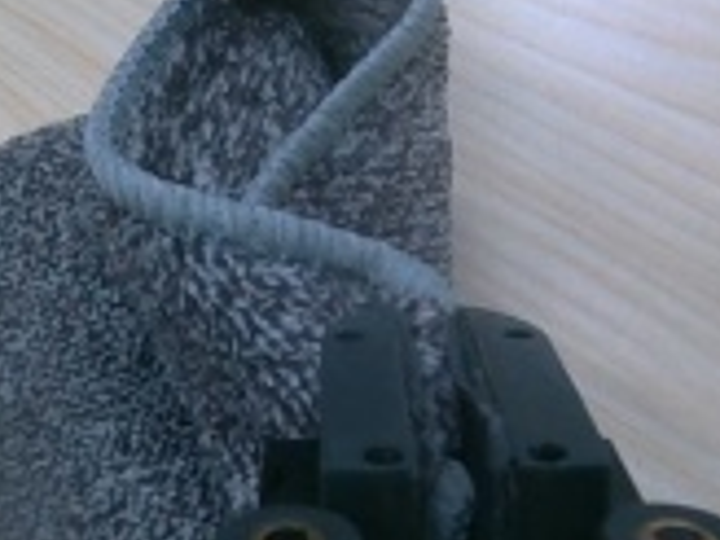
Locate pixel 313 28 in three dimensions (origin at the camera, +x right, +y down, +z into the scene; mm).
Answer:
(-9, -44, 177)

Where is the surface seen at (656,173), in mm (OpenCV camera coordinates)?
(57, -18, 186)

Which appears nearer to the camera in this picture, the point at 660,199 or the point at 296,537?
the point at 296,537

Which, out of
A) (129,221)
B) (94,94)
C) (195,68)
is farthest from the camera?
(94,94)

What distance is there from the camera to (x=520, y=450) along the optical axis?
0.260 feet

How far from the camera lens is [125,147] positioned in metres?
0.135

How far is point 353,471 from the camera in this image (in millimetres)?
75

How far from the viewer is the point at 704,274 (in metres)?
0.170

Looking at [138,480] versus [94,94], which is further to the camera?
[94,94]

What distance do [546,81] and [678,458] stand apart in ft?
0.300

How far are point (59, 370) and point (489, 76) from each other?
0.360 ft

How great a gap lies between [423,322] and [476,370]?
0.034 feet

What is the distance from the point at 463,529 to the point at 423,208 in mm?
73

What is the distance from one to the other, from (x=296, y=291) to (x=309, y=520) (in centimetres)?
4.1

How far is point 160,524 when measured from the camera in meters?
0.129

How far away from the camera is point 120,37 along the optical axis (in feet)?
0.751

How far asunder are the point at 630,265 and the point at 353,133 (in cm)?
6.1

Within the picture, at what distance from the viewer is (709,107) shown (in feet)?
0.646

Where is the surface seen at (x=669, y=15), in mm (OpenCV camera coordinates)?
(69, -56, 217)

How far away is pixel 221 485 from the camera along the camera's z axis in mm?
129

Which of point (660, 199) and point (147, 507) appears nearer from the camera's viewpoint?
point (147, 507)

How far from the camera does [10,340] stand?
0.162 meters

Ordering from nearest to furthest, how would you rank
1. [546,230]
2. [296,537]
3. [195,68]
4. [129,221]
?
[296,537], [129,221], [195,68], [546,230]
